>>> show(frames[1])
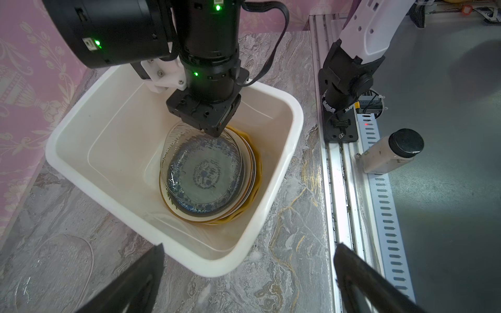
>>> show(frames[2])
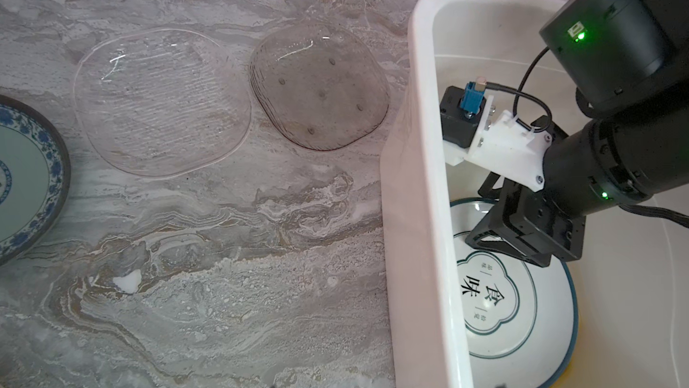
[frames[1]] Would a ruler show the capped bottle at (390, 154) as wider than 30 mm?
yes
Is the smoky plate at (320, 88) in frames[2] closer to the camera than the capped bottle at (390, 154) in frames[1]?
no
